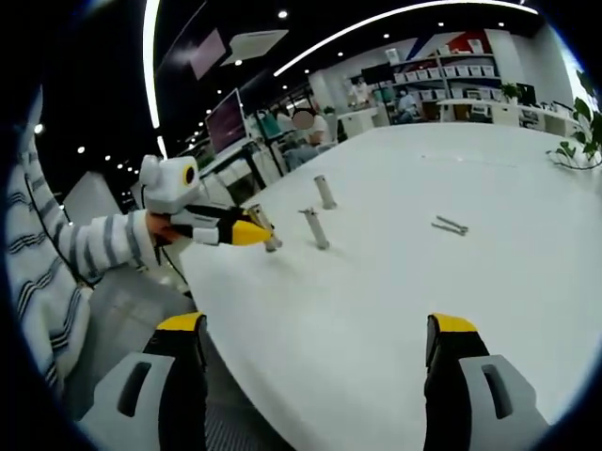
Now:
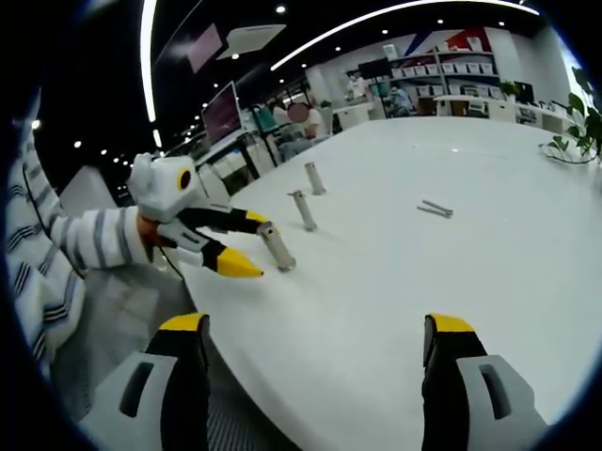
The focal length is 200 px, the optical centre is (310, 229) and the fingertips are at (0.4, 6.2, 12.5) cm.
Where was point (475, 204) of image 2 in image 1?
[487, 218]
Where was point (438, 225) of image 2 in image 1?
[451, 241]
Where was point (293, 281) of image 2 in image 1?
[300, 293]
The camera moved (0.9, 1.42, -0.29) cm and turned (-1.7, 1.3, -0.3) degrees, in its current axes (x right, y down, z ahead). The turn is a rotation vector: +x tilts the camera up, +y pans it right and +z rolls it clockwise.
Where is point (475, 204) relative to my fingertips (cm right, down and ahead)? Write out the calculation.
Same point in image 1: (487, 218)
Lens distortion: too large to triangulate
Estimated depth ≈ 20.6 cm
Right of the camera ≈ 22.9 cm
Down from the camera ≈ -3.5 cm
From the fingertips = (right, down, depth) − fingertips = (22.9, -3.5, 20.6) − (0.4, 6.2, 12.5) = (22.5, -9.7, 8.1) cm
Between the fingers? no
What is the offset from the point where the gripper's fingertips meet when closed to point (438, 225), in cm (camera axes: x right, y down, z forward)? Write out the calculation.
Same point in image 1: (451, 241)
Lens distortion: too large to triangulate
Estimated depth ≈ 20.8 cm
Right of the camera ≈ 15.6 cm
Down from the camera ≈ -0.6 cm
From the fingertips = (right, down, depth) − fingertips = (15.6, -0.6, 20.8) − (0.4, 6.2, 12.5) = (15.2, -6.8, 8.3) cm
Between the fingers? no
